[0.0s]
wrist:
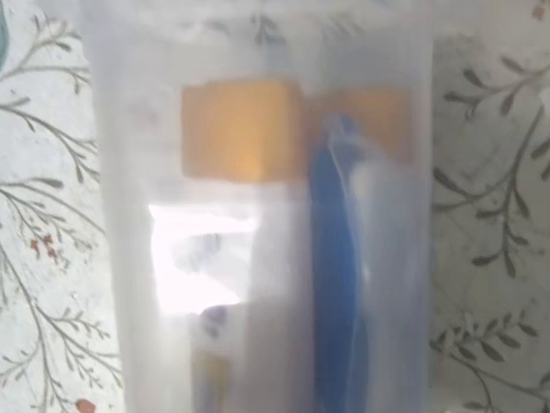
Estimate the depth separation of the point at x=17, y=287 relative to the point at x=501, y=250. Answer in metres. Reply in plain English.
Relative to the point at x=501, y=250, the point at x=17, y=287 is further back by 0.053 metres.
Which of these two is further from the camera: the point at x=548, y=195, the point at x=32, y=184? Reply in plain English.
In terms of distance to the camera, between the point at x=548, y=195 and the point at x=32, y=184 the larger belongs to the point at x=32, y=184.
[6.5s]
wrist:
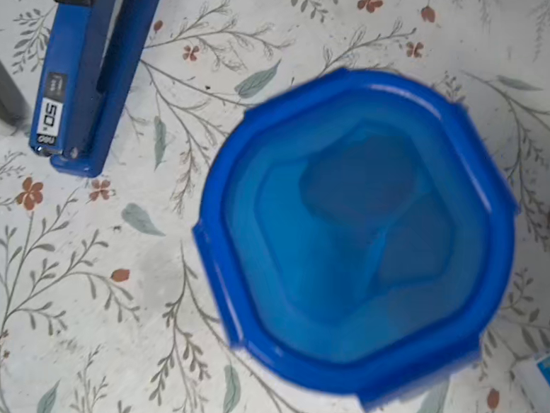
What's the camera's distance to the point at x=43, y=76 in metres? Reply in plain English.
The point at x=43, y=76 appears at a camera distance of 0.290 metres.
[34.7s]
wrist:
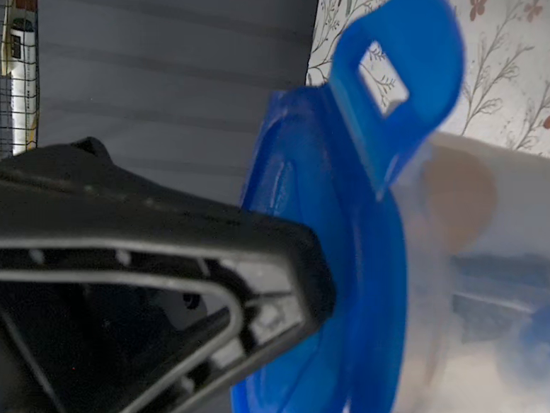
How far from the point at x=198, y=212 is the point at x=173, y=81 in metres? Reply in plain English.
The straight-line distance between the point at x=173, y=81 and the point at x=198, y=212 is 0.529 metres.
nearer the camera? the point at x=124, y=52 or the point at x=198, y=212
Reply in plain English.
In the comparison between the point at x=124, y=52 and the point at x=198, y=212, the closer to the camera is the point at x=198, y=212.
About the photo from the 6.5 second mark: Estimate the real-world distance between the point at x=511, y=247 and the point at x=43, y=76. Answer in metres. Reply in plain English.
The distance from the point at x=511, y=247 to the point at x=43, y=76 is 0.270 metres.
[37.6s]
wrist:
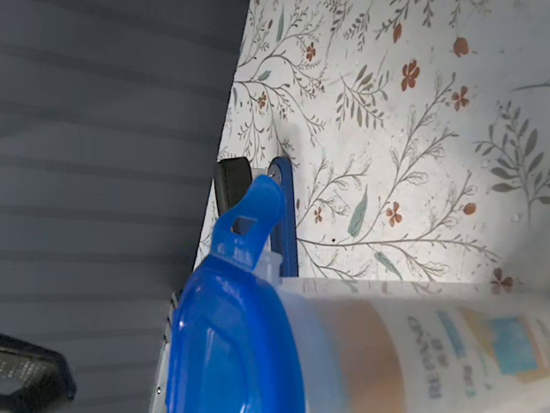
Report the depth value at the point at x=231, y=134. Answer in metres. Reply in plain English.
The point at x=231, y=134 has a depth from the camera of 0.540 metres.
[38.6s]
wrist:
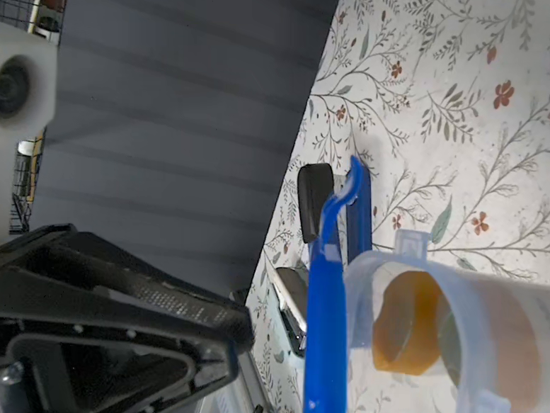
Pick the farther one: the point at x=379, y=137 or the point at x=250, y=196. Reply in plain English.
Of the point at x=379, y=137 and the point at x=250, y=196, the more distant from the viewpoint is the point at x=250, y=196.
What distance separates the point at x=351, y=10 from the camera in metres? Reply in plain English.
In this image, the depth of the point at x=351, y=10 is roughly 0.507 metres.
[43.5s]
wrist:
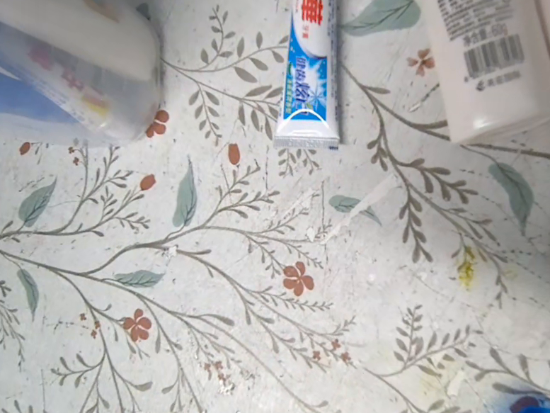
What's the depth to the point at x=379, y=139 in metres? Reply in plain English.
Along the camera's viewing axis, the point at x=379, y=139 is 0.202 metres out.
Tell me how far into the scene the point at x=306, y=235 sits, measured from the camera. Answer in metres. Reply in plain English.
In this image, the depth of the point at x=306, y=235 is roughly 0.213 metres.
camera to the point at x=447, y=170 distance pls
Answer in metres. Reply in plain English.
From where the picture was taken, the point at x=447, y=170 is about 0.190 metres away.
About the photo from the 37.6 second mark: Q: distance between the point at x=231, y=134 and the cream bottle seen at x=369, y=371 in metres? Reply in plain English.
From the point at x=231, y=134 to the cream bottle seen at x=369, y=371 it is 0.439 metres.
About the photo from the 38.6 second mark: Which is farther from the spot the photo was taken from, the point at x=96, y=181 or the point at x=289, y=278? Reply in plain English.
Depth comparison of the point at x=96, y=181 and the point at x=289, y=278: the farther is the point at x=96, y=181.
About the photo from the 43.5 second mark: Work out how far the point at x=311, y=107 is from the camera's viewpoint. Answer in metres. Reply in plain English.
The distance from the camera to the point at x=311, y=107 comes out to 0.203 metres.
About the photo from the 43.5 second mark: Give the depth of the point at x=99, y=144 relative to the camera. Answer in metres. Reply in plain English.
The camera depth at the point at x=99, y=144 is 0.244 metres.
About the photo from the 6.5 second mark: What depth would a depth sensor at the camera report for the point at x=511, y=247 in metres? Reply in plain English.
In camera coordinates, the point at x=511, y=247 has a depth of 0.118 metres.
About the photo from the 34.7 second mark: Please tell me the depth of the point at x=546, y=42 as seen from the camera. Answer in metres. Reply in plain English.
The range from the camera to the point at x=546, y=42 is 0.215 metres.
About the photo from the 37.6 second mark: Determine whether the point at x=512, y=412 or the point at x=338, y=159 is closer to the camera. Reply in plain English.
Checking the point at x=512, y=412 against the point at x=338, y=159, the one with less depth is the point at x=512, y=412.
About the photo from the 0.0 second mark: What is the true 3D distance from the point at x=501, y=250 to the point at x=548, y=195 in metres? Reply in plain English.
A straight line from the point at x=501, y=250 to the point at x=548, y=195 would be 0.021 metres long.
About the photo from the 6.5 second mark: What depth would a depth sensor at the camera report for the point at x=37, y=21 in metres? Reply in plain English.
From where the picture was taken, the point at x=37, y=21 is about 0.357 metres away.
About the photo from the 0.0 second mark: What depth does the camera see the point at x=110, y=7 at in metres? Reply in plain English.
Relative to the camera, the point at x=110, y=7 sits at a depth of 0.180 metres.
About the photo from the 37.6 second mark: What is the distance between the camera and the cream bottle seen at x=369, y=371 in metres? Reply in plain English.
From where the picture was taken, the cream bottle seen at x=369, y=371 is about 0.123 metres away.
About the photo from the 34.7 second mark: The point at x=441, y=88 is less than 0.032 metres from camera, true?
no
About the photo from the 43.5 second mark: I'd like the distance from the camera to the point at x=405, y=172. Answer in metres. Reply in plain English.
The distance between the lens and the point at x=405, y=172 is 0.197 metres.
